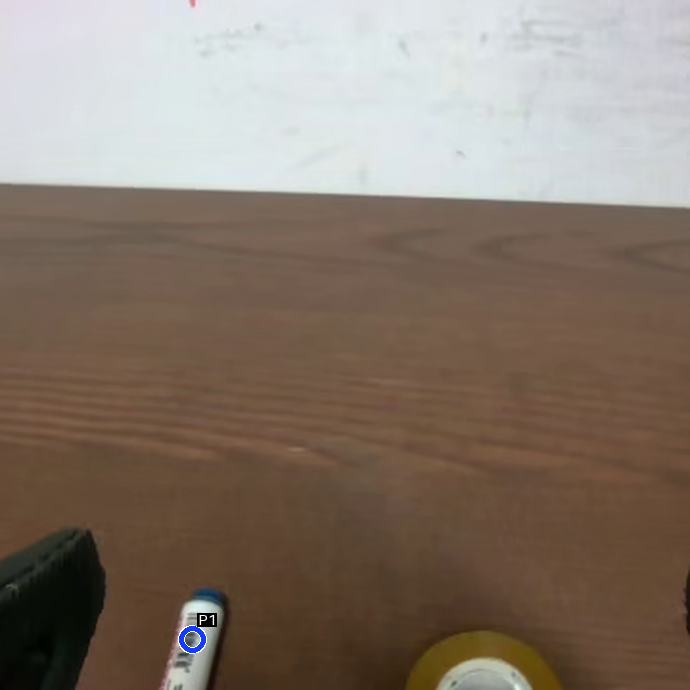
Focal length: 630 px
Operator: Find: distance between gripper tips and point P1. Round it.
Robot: 16 centimeters
